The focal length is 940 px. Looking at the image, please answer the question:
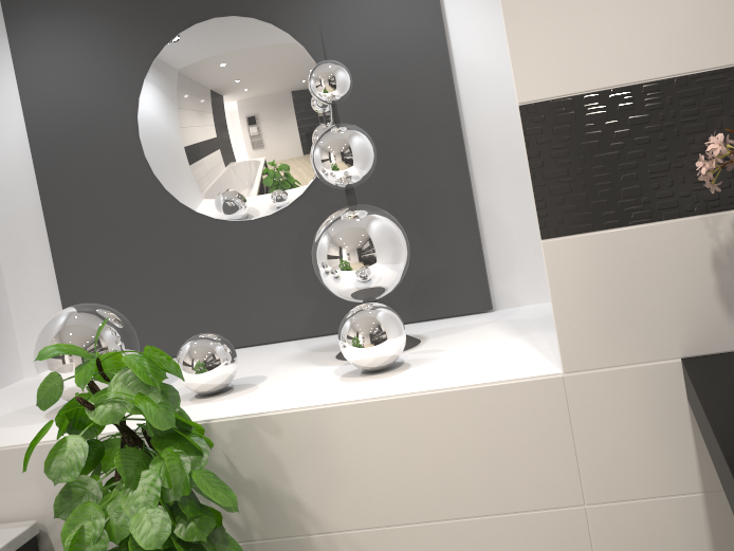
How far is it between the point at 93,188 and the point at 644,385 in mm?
1864

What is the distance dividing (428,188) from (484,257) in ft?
0.87

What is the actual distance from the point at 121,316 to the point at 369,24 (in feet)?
3.55

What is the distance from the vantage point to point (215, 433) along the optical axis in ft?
6.94

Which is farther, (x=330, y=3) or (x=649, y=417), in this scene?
(x=330, y=3)

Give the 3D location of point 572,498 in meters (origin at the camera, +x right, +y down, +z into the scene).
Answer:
(0.43, 0.46, 1.96)

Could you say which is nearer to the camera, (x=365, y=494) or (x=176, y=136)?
(x=365, y=494)

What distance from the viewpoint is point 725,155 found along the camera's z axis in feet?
5.45

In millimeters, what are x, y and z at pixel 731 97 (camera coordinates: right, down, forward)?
(709, -345, 1765)

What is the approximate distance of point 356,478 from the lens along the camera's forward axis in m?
2.06

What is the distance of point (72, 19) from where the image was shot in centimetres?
292

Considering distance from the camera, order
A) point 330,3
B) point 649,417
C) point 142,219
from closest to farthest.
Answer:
point 649,417 → point 330,3 → point 142,219

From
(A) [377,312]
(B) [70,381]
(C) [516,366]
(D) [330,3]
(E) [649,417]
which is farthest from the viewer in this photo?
(D) [330,3]

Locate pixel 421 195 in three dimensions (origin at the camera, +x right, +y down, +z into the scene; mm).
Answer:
(161, -238, 2760)

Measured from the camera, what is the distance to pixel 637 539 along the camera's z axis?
6.37 ft

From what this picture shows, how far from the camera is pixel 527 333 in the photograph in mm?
2373

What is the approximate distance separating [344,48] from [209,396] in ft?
3.57

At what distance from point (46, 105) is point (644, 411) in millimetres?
2075

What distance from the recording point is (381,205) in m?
2.79

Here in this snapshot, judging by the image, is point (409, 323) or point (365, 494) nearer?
point (365, 494)

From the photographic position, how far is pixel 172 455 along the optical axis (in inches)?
72.6

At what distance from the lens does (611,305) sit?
1878 millimetres

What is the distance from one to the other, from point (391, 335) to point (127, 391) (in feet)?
2.07
